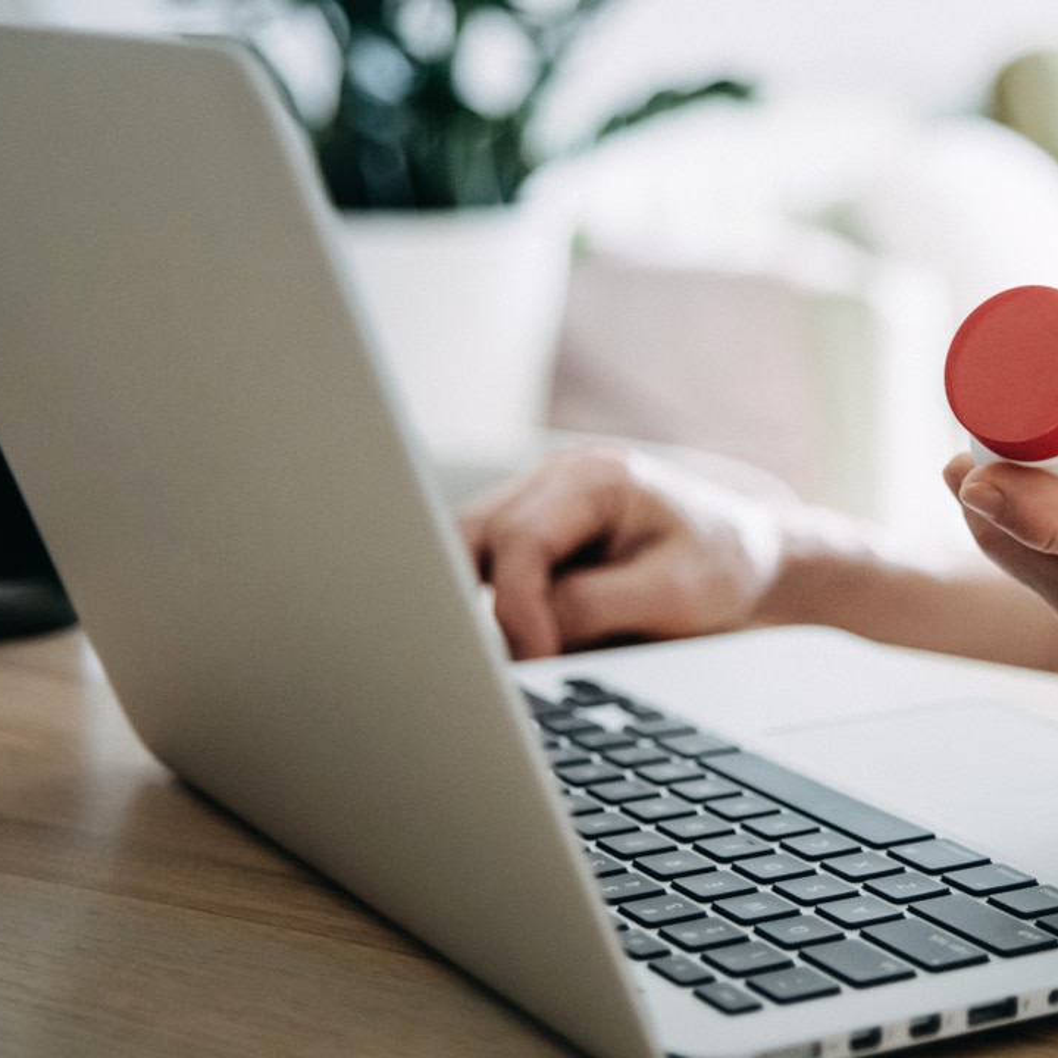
A straight line from the laptop trackpad at <988, 772> to the keyboard key at <817, 801> would be 70mm long.
Of the laptop keyboard and the laptop trackpad, the lower depth value goes to the laptop keyboard.
The depth of the keyboard key at <817, 801> is 746mm.
